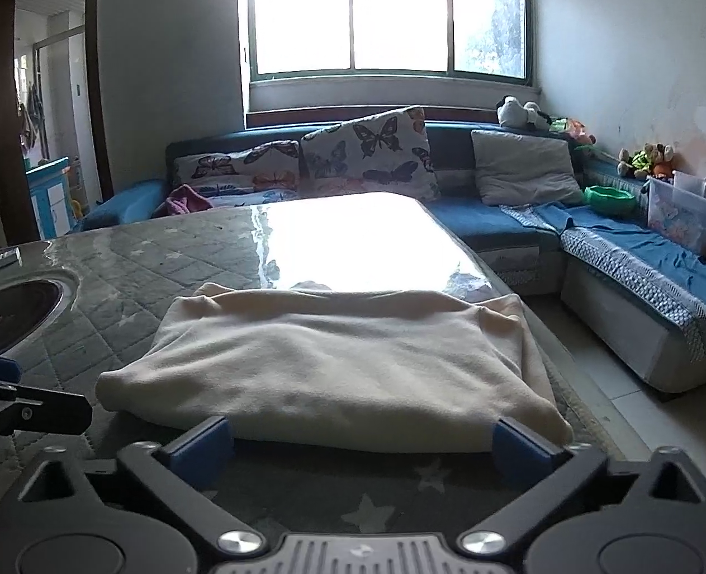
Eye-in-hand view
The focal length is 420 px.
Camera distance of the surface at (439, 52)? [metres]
Approximately 2.562 m.

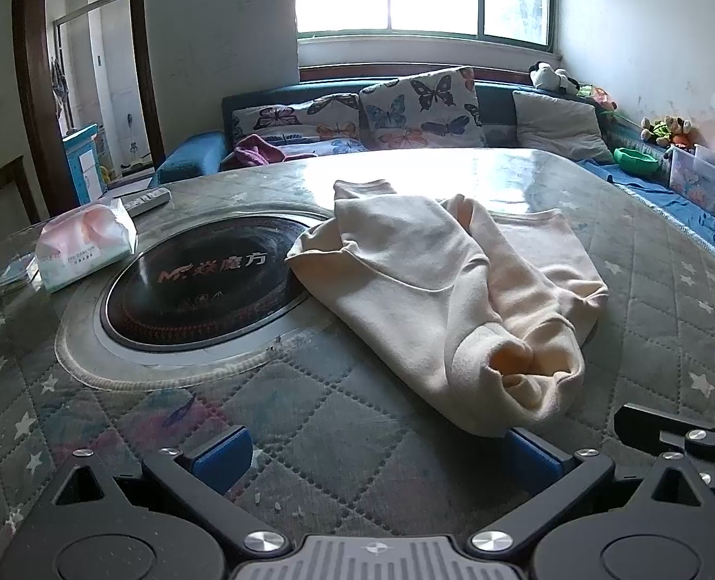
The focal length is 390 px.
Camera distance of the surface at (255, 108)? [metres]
Approximately 1.686 m.

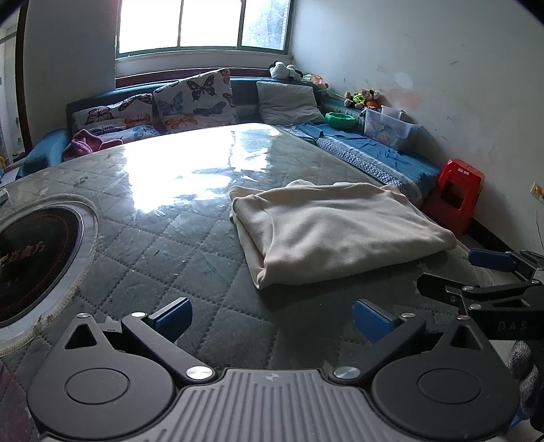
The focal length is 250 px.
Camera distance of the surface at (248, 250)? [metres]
Approximately 0.243 m.

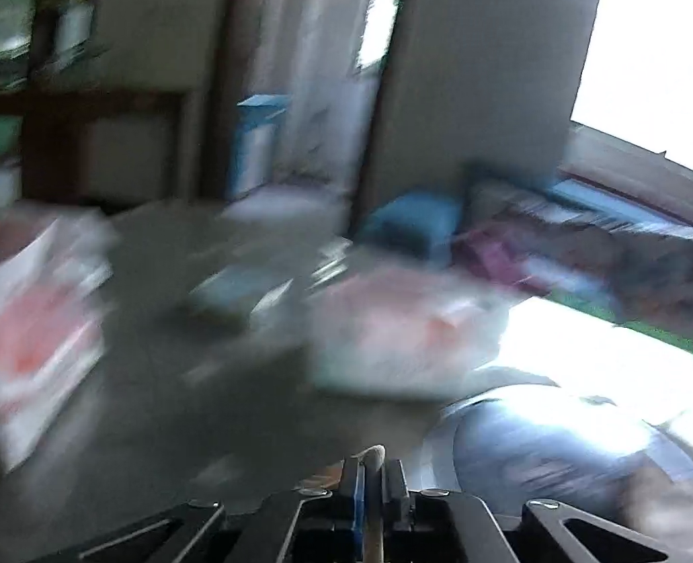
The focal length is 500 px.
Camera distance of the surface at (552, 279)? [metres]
Approximately 1.532 m.

